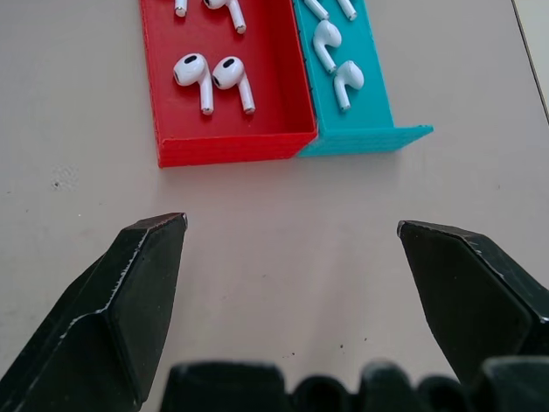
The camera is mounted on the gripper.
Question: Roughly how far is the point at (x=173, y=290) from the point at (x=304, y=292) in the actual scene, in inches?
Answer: Approx. 3.8 in.

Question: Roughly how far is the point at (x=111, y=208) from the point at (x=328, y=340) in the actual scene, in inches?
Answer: Approx. 4.8 in.

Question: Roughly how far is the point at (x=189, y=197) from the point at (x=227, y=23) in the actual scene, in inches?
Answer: Approx. 4.1 in.

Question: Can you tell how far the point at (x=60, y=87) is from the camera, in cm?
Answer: Approx. 15.9 cm.

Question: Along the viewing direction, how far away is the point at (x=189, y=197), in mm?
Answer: Approx. 169 mm.

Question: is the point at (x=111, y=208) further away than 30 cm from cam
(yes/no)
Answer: No.

